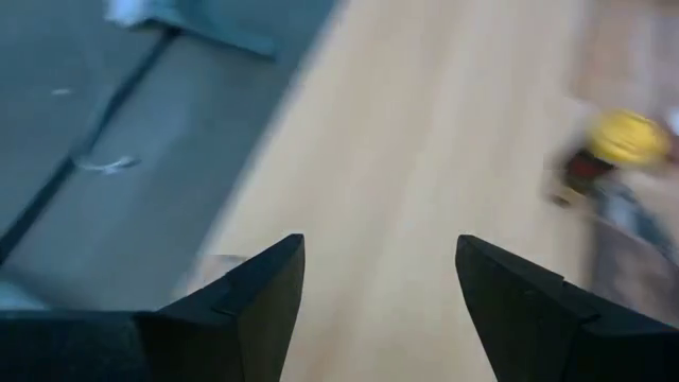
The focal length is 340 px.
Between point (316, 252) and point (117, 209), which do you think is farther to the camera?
point (117, 209)

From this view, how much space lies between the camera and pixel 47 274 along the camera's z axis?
1066 millimetres

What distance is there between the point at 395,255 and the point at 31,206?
1453 millimetres

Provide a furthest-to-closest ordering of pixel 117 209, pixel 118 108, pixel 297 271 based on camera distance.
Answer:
pixel 118 108 > pixel 117 209 > pixel 297 271

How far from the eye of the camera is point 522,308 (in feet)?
0.231

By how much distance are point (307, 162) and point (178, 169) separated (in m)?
1.108

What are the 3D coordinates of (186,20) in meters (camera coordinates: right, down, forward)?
(-0.633, -0.703, 1.378)

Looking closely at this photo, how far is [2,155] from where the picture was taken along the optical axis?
4.103 ft

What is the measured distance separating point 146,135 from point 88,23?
72.0 centimetres

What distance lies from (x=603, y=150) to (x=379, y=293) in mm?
232

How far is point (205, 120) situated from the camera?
4.198 feet

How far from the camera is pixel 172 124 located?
127.6cm

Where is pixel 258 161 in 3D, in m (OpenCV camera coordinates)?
(-0.060, -0.023, 0.243)

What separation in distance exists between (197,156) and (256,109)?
273mm

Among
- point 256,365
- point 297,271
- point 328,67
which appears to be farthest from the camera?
point 328,67

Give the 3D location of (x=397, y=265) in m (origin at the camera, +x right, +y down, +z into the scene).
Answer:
(0.034, 0.044, 0.211)

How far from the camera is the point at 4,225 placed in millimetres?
1138

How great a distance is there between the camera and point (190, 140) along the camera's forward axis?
1245 millimetres

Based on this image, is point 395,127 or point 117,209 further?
point 117,209

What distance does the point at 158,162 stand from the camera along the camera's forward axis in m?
1.213

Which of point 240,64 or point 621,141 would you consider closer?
point 621,141

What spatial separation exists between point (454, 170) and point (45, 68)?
1.840 meters

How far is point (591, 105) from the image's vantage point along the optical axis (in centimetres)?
41.9
